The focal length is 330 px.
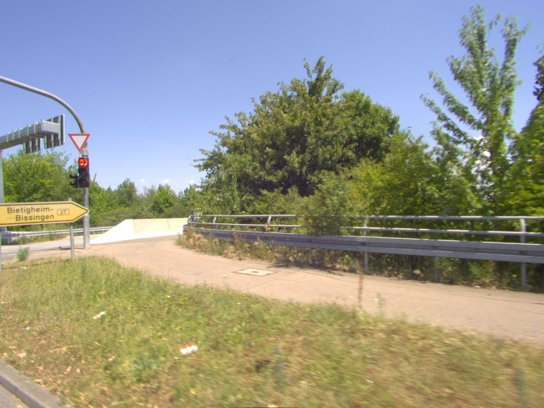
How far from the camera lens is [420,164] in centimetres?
737

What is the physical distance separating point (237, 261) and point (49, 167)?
33.9 m

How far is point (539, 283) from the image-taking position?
249 inches

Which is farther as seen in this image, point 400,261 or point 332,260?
point 400,261

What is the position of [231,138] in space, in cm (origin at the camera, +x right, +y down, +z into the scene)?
(-173, -266, 1404)

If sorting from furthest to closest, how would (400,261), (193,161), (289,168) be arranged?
1. (193,161)
2. (289,168)
3. (400,261)

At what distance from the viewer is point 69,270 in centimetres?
637

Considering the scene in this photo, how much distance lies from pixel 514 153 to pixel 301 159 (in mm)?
6287

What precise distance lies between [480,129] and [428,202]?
5.63 feet

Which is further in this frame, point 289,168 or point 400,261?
point 289,168

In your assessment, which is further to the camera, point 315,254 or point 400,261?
point 400,261

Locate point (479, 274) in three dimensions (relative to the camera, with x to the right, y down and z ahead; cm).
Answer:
(370, 122, 603)

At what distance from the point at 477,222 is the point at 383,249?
180 cm

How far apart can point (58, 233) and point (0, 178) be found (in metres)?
6.18

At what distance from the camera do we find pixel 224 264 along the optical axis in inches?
313

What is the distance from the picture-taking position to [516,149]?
572 centimetres

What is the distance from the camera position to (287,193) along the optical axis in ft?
41.2

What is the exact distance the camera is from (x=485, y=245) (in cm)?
590

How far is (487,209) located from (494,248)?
1259 millimetres

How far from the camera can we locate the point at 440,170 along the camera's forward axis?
22.1 feet

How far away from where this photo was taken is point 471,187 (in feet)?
21.3

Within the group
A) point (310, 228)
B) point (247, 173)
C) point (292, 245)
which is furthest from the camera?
point (247, 173)

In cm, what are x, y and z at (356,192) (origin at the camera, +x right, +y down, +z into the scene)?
(198, -25, 789)
